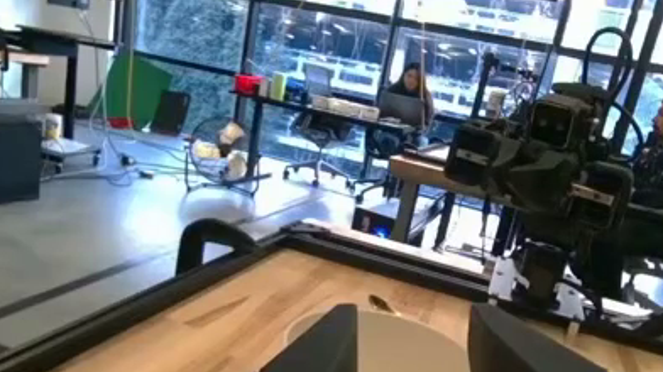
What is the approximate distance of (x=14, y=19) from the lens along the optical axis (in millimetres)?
4140

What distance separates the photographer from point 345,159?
4.861 meters

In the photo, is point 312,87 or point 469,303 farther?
point 312,87

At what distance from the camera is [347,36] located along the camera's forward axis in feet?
15.603

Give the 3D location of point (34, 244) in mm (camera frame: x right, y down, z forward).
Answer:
(-1559, 313, 2959)

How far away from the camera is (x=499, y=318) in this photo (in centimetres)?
9.4

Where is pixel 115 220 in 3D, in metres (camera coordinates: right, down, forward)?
(-1.362, 0.227, 3.555)

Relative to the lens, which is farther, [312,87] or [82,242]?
[312,87]

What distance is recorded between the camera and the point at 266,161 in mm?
5163

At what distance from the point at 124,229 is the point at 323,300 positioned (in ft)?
10.032

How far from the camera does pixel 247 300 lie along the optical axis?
61.7 cm

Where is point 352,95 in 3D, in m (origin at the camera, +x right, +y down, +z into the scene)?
(0.188, -0.762, 4.769)

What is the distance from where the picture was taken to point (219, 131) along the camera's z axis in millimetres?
5171

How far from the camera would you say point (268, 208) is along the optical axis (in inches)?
167.13

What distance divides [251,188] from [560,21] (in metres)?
2.843

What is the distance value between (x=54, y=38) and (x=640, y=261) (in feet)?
13.402

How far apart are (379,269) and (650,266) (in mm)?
3010

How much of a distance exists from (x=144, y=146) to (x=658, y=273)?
14.730 ft

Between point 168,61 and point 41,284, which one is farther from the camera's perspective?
point 168,61

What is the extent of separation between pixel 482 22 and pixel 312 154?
180.4 centimetres

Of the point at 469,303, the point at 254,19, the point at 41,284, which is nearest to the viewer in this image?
the point at 469,303

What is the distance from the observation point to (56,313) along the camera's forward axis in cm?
226.6

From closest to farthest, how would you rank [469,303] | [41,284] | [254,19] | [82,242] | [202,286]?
[202,286]
[469,303]
[41,284]
[82,242]
[254,19]
